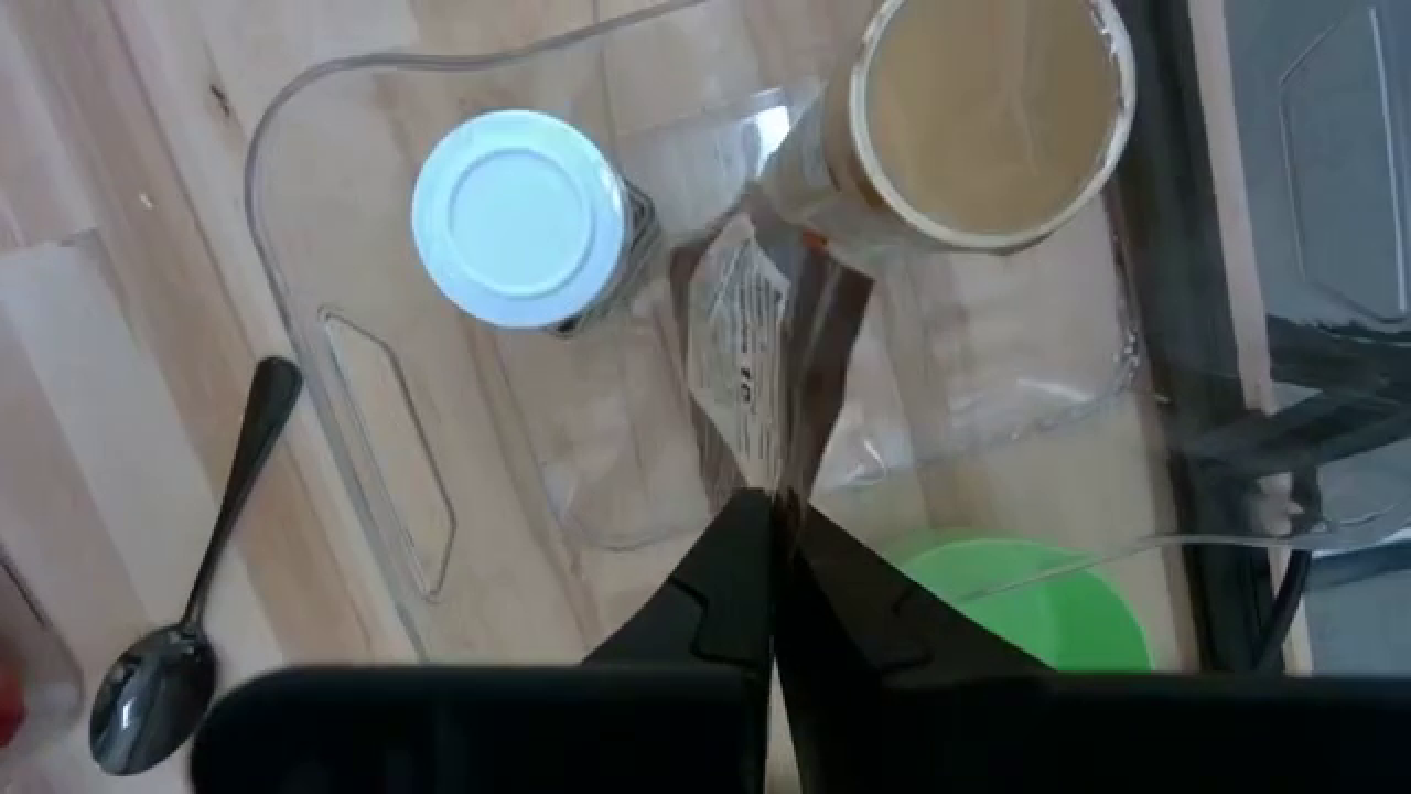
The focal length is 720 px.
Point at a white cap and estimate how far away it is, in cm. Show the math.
Location: (521, 195)
Endpoints: (520, 111), (520, 327)
Size in pixels = 327 - 111 = 216 px
True size ≈ 4.5 cm
Depth = focal length * true size / size in pixels = 720 * 4.5 / 216 = 15.0 cm
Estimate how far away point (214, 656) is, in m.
0.285
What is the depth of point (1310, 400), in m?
0.248
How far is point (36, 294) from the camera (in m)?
0.259
